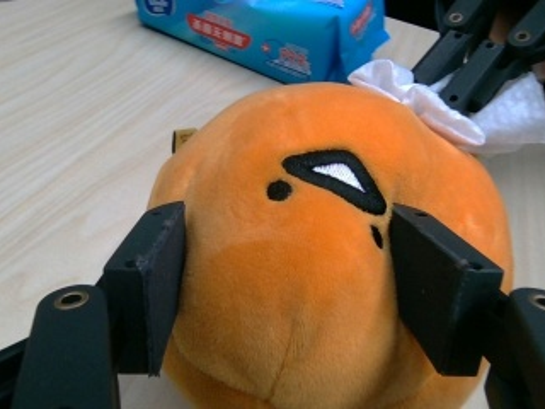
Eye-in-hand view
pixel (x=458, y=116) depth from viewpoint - 14 cm
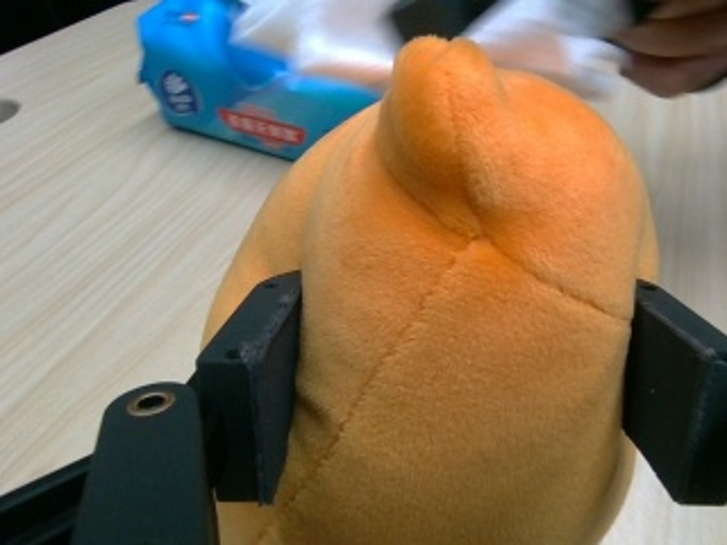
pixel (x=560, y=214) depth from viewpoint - 7 cm
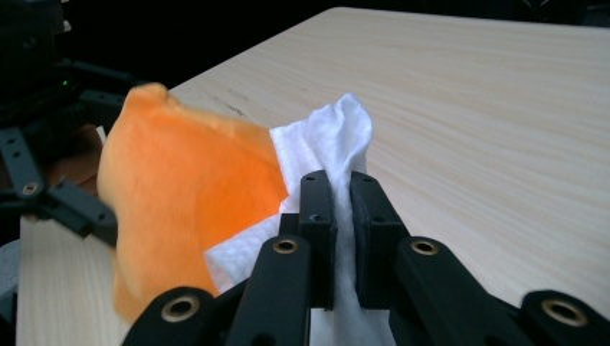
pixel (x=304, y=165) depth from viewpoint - 12 cm
